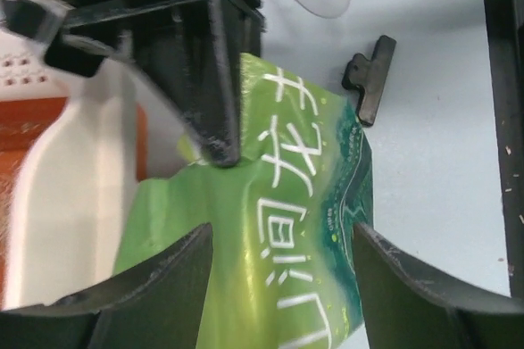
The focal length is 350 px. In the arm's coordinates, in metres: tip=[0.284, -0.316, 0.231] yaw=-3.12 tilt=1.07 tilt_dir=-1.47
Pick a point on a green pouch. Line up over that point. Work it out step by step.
Green pouch: pixel (282, 210)
Spot straight below the gripper: (292, 222)
Error right in the picture ≈ -0.005 m
Error up in the picture ≈ 0.006 m
Picture right, in the arm's axes = (cos(yaw), sin(yaw)) = (cos(-3.12), sin(-3.12)) = (-1.000, -0.022)
Picture up, in the arm's axes = (-sin(yaw), cos(yaw)) = (0.022, -1.000)
Move = error right * picture right + error up * picture up = -0.005 * (-1.000, -0.022) + 0.006 * (0.022, -1.000) = (0.005, -0.006) m
Target = tip + move = (0.284, -0.316) + (0.005, -0.006) = (0.289, -0.322) m
Length of the move = sqrt(0.005^2 + (-0.006)^2) = 0.008 m
Lined up before the move (within 0.02 m)? 0.008 < 0.02, so yes
